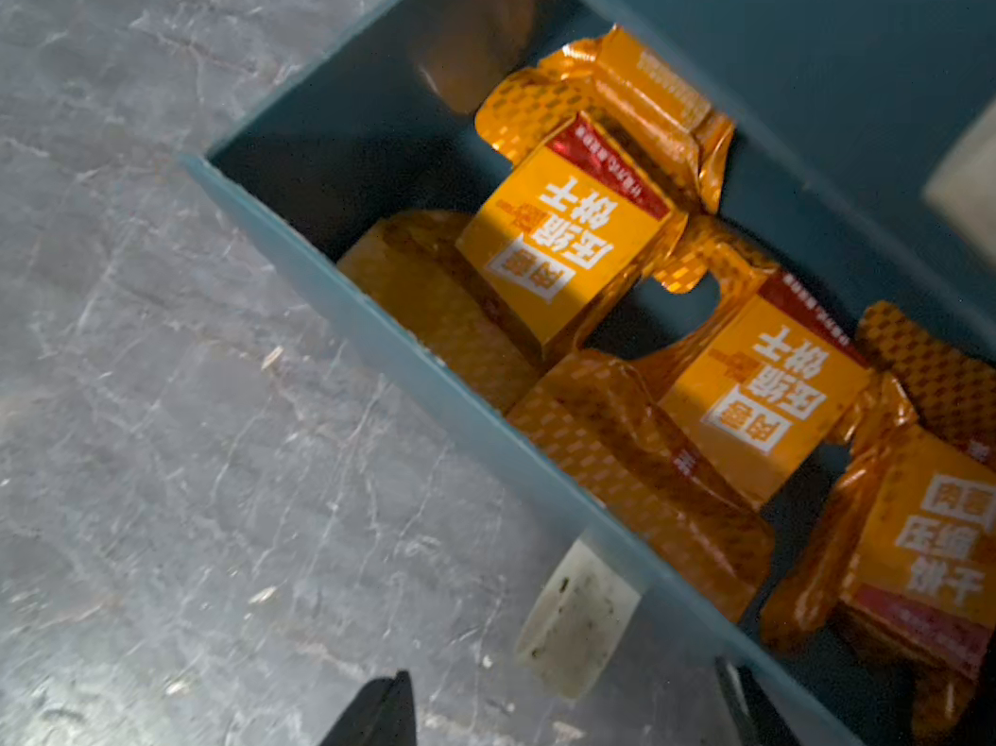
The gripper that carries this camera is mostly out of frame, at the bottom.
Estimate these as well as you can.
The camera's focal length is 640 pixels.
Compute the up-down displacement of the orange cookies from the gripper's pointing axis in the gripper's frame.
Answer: up by 4.6 cm
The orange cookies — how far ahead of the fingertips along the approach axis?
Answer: 8.9 cm
